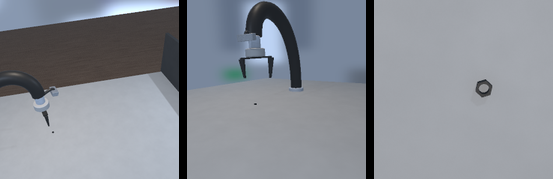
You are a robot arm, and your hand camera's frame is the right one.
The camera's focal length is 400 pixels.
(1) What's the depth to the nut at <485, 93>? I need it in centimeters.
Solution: Depth: 25.2 centimeters.
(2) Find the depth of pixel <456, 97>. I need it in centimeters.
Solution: It's about 25.7 centimeters away.
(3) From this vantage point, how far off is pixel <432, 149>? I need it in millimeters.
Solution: Estimated at 266 millimeters.
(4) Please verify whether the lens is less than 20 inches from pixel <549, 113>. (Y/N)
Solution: Y
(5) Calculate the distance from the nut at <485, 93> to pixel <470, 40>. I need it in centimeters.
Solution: Close to 3.5 centimeters.
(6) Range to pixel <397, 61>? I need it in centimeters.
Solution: About 25.1 centimeters.
